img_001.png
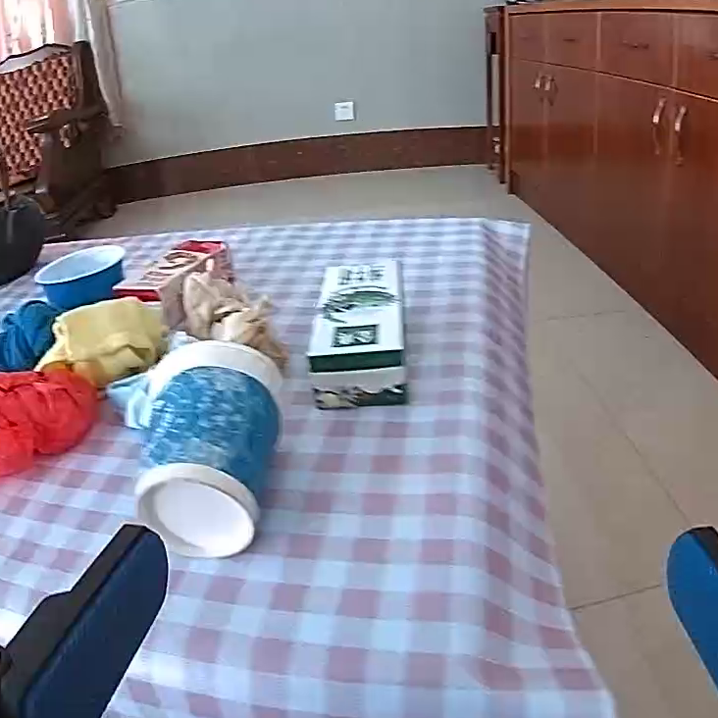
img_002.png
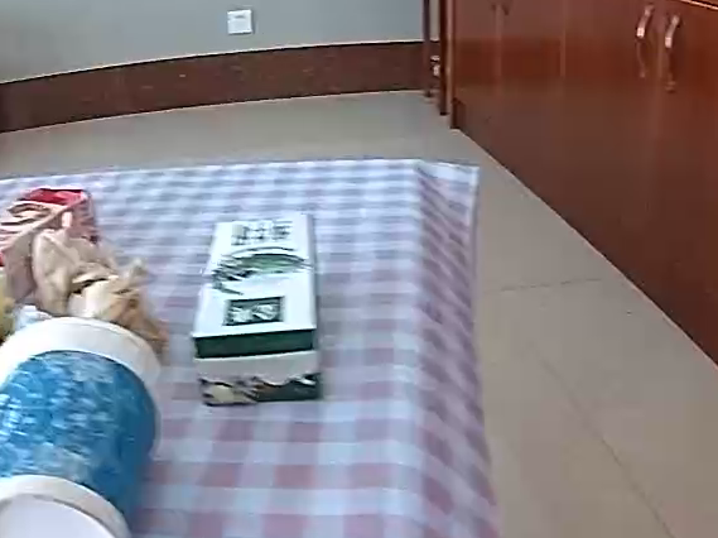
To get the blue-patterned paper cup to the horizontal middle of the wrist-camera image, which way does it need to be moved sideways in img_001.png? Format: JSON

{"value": "right"}

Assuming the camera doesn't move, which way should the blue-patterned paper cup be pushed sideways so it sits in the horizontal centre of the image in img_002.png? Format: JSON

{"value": "right"}

